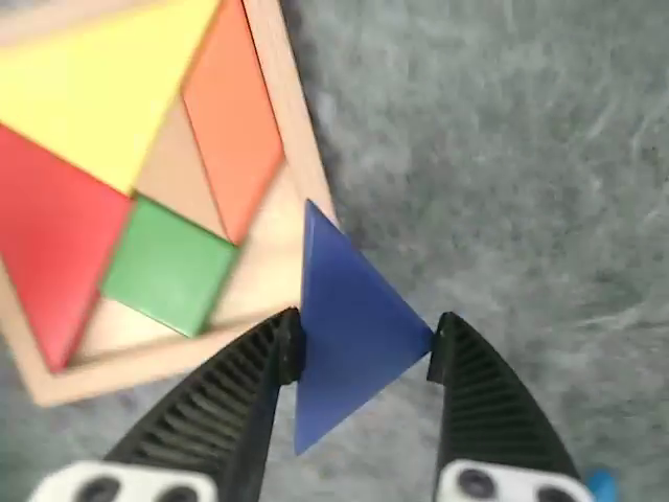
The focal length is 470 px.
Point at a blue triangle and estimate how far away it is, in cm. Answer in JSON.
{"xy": [366, 337], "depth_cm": 12.4}
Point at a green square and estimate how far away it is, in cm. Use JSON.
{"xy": [168, 271], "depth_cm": 16.1}
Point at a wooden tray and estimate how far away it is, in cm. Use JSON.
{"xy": [127, 349], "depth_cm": 17.4}
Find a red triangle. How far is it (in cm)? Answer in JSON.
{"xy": [61, 219], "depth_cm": 16.1}
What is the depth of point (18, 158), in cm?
15.6
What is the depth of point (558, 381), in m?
0.17
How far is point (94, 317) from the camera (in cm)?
17.2
